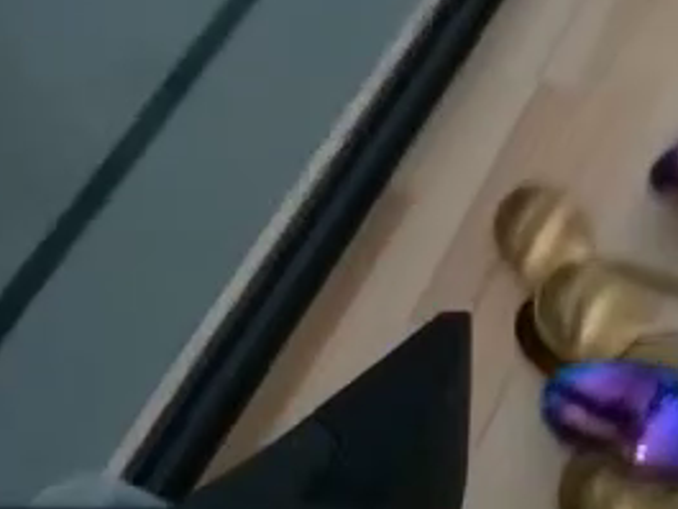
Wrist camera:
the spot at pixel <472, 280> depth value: 34 cm.
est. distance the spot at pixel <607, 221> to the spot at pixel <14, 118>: 171 cm.
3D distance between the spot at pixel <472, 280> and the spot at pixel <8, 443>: 131 cm.
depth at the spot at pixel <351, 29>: 162 cm.
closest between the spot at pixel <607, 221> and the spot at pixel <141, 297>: The spot at pixel <607, 221>.
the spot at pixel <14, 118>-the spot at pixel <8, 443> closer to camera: The spot at pixel <8, 443>.
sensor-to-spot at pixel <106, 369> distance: 148 cm.
